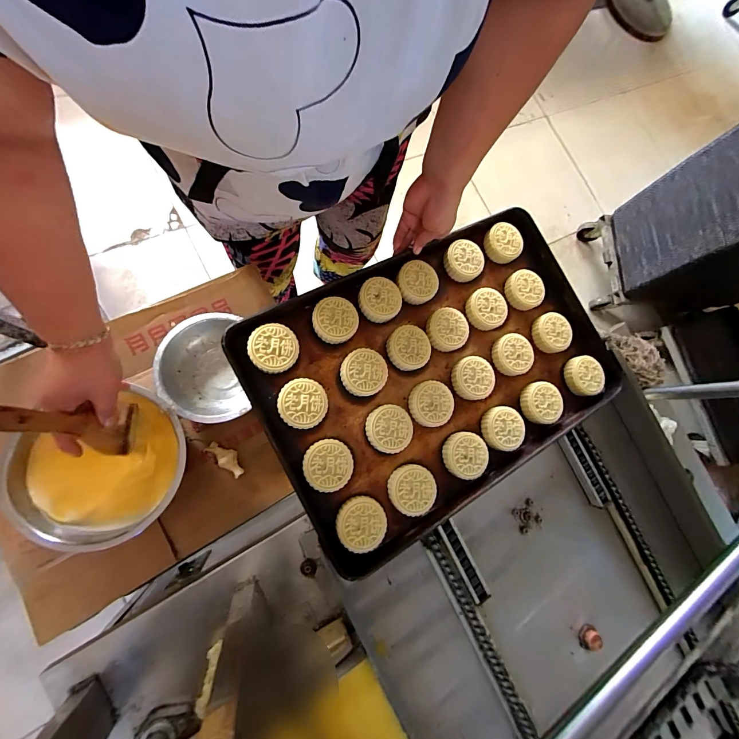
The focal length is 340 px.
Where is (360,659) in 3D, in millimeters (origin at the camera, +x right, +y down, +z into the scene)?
(-11, 373, 432)

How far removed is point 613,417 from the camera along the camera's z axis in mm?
691

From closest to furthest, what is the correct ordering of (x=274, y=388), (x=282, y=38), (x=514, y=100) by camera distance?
(x=282, y=38) < (x=514, y=100) < (x=274, y=388)

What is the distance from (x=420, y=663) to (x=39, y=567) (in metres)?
0.656

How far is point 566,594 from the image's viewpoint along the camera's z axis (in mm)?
603

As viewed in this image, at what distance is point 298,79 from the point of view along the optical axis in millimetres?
211

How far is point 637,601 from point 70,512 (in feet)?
3.073

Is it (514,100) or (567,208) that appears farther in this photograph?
(567,208)

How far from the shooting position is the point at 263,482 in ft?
1.942

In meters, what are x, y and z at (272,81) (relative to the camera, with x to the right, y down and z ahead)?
(-0.060, -0.178, 0.208)

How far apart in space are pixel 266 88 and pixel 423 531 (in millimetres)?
529

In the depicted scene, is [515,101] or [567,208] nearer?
[515,101]

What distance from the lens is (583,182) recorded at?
5.642 feet

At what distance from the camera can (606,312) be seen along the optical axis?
161.6 cm

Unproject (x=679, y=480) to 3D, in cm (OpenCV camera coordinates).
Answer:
(57.7, 20.8, 62.8)

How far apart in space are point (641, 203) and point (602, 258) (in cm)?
23.1

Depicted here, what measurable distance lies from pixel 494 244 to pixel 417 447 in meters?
0.393

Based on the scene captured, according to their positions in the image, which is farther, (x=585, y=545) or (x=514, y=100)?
(x=585, y=545)

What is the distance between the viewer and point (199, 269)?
1244 mm

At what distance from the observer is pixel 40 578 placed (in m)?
0.499

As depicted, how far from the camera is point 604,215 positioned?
4.940 ft

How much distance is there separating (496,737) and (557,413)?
0.527 m

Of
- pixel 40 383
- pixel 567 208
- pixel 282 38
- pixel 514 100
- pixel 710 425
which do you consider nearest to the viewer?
pixel 282 38
